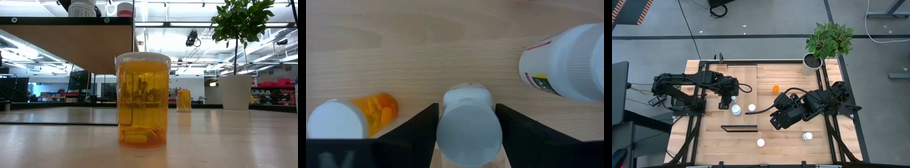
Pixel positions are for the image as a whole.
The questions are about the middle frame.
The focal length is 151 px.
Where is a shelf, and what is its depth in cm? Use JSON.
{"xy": [446, 42], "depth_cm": 16.7}
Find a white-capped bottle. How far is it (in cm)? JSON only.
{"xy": [468, 126], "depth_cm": 8.5}
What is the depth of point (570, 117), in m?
0.16
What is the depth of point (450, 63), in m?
0.17
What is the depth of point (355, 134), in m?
0.11
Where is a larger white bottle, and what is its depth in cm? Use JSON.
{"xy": [567, 63], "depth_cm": 8.7}
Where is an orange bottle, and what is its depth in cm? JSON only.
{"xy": [350, 115], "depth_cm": 11.2}
